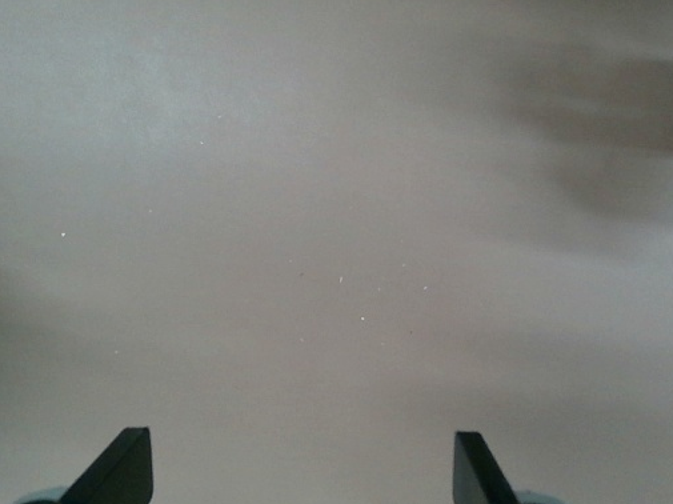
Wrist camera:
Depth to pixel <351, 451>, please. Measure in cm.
60.0 centimeters
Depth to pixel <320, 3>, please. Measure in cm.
54.3 centimeters
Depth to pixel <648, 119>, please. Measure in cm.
53.8 centimeters
